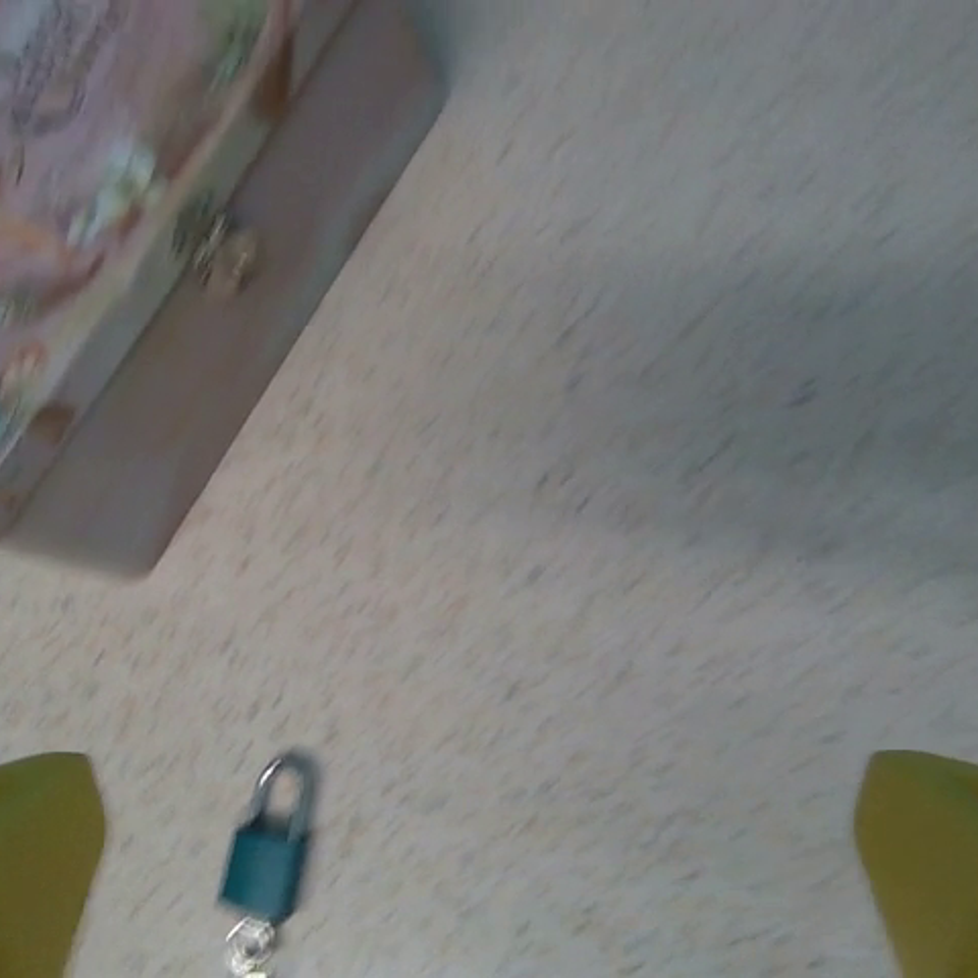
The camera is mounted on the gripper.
[INFO] the padlock width (cm): 2.3
